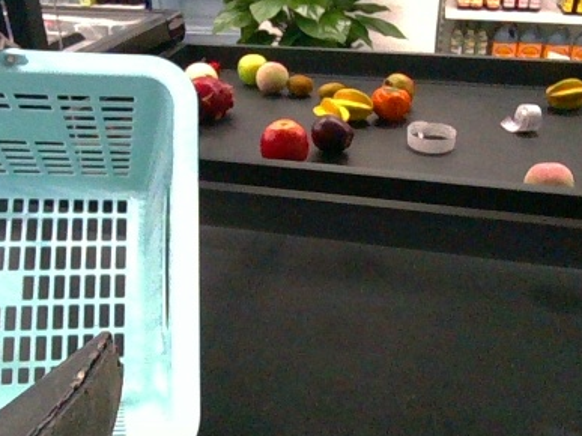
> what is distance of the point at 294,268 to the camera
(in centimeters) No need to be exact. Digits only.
86
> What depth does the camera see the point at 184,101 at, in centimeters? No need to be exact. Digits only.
40
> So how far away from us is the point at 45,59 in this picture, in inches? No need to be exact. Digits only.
16
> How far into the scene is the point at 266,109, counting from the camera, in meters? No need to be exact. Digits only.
1.39
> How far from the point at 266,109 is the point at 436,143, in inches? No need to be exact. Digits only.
16
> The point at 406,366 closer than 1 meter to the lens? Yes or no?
yes
